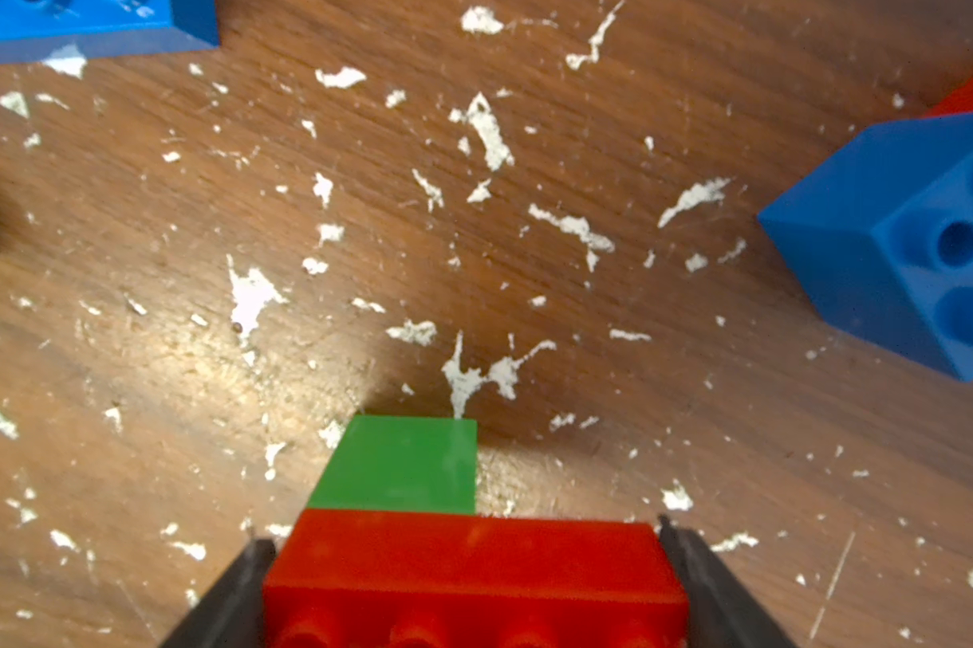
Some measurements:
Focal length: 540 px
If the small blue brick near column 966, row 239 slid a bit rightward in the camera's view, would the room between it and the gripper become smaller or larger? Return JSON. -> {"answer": "larger"}
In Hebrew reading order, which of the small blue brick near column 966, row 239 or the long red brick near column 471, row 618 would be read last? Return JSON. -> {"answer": "the long red brick"}
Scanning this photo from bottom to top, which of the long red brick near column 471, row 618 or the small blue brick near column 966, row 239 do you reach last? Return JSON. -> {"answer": "the small blue brick"}
